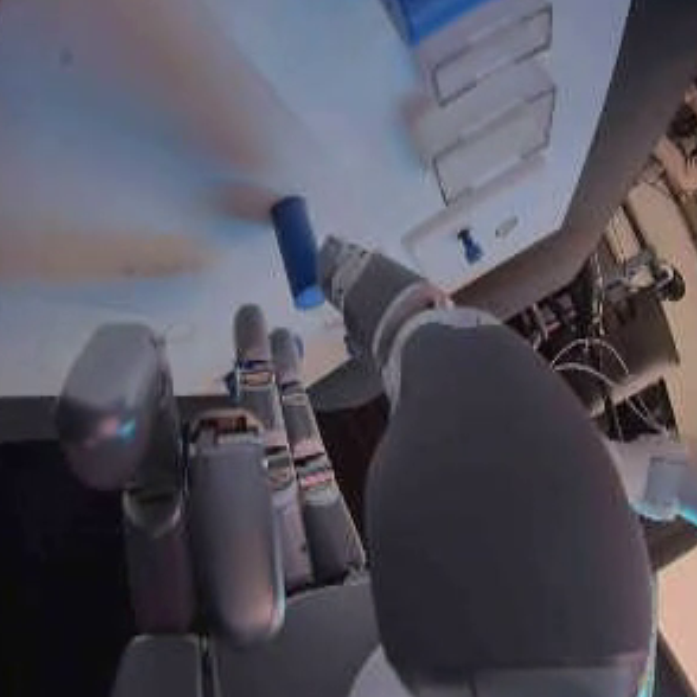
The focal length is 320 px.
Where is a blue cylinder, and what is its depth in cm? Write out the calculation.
Position in the image: (292, 224)
Edges: (285, 197), (312, 306)
Size in the image = sqrt((312 - 285)**2 + (306 - 197)**2) = 112 px
True size ~ 4.2 cm
Distance from the camera = focal length * true size / size in the image = 320 * 4.2 / 112 = 12.0 cm
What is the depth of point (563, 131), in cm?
16.4
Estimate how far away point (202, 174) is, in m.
0.103
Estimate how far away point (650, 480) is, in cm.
38.4
